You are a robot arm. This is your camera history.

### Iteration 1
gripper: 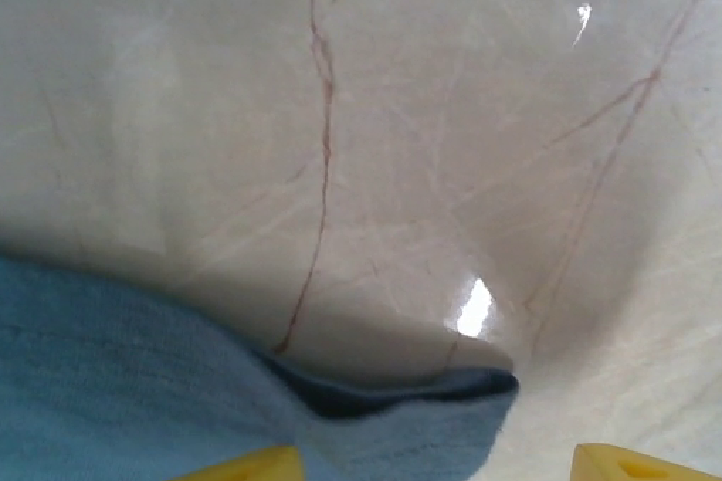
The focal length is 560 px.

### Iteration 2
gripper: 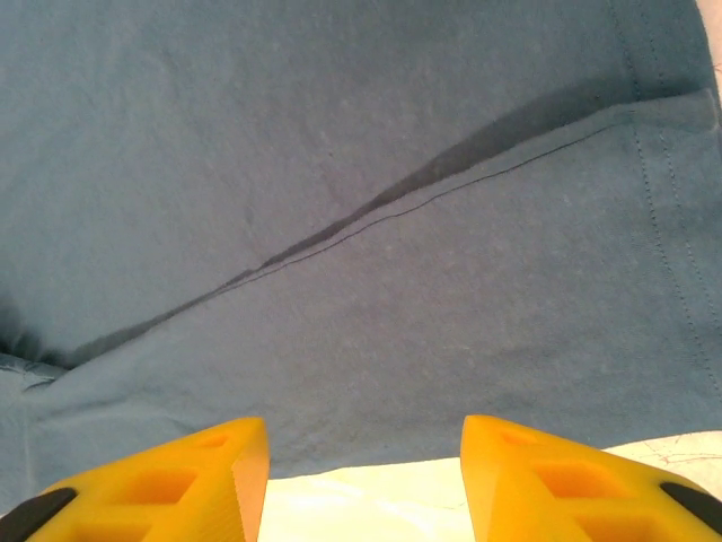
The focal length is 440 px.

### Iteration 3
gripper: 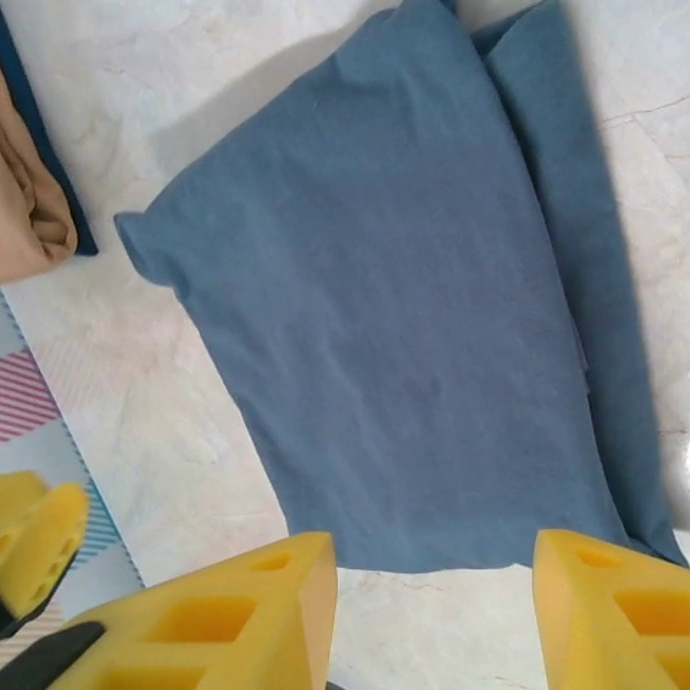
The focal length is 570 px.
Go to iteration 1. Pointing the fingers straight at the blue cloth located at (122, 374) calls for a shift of 4.8 centimeters left and 1.9 centimeters up.
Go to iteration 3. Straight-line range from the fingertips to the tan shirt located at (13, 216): 40.8 centimeters.
